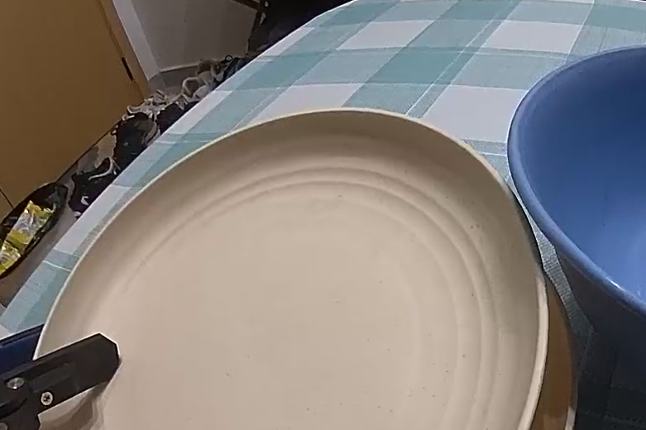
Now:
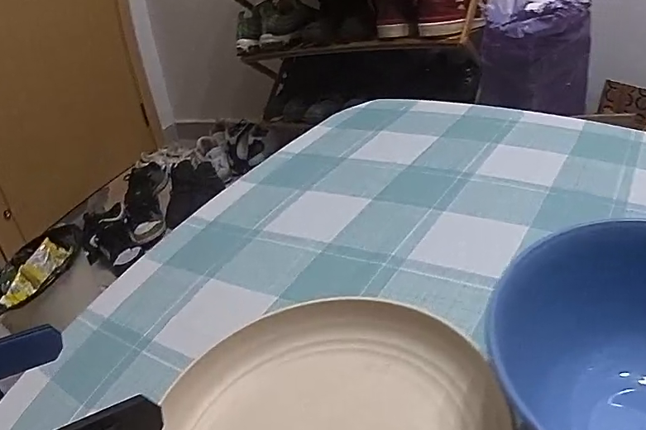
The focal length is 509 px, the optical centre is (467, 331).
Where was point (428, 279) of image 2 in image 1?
hidden
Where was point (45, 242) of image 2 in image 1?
[29, 205]
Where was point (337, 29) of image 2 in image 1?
out of view
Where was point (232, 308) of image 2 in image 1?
hidden
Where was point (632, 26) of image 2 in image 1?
out of view
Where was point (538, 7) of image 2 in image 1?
out of view
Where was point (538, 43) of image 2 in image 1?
out of view
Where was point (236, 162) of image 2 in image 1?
hidden
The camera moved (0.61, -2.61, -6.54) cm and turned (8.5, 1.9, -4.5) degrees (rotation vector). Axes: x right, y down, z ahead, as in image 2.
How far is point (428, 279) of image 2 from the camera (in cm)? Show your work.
Same point in image 1: hidden, so can't triangulate
Depth ≈ 37.1 cm
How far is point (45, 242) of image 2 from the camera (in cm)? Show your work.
Same point in image 1: (29, 205)
Lens distortion: too large to triangulate
Depth ≈ 76.0 cm
